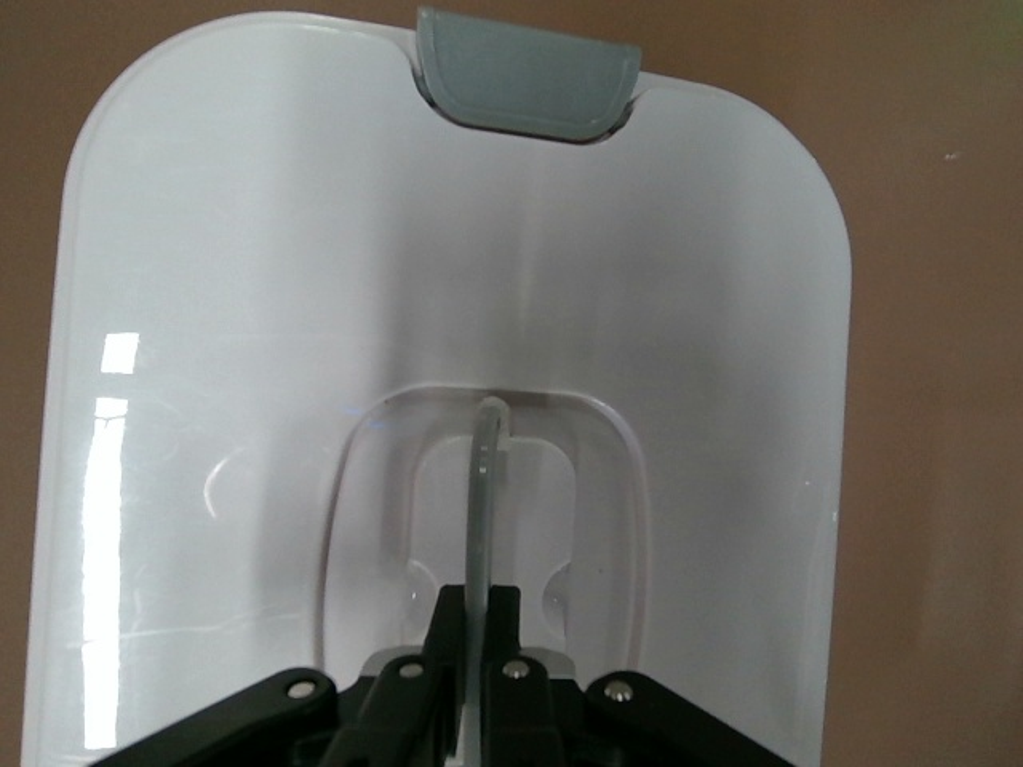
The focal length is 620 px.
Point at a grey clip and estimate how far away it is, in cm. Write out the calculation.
Pixel: (496, 75)
Edges: (421, 62), (628, 100)
Size in pixels = √((628 − 421)² + (100 − 62)²) = 210 px
True size ≈ 6.4 cm
Distance = focal length × true size / size in pixels = 620 × 6.4 / 210 = 18.9 cm
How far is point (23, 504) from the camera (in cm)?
28.1
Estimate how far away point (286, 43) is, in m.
0.174
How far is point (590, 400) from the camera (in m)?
0.211
